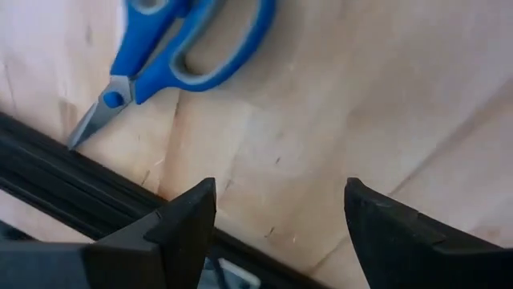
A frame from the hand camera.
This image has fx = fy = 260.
How far ahead of the fingertips is the black frame rail seen at [71, 185], measured along the gripper's pointing direction? Approximately 8.8 cm.
Where does the black frame rail seen at [71, 185] sit, left or right, with respect to the gripper? Confirmed: left.
